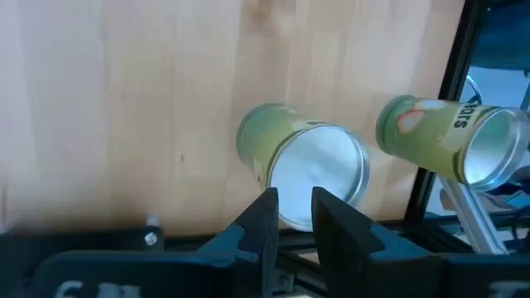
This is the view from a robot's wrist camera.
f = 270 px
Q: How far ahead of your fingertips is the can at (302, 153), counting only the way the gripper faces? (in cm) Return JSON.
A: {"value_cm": 5.6}
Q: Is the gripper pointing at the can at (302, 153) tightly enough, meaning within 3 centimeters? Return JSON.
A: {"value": true}
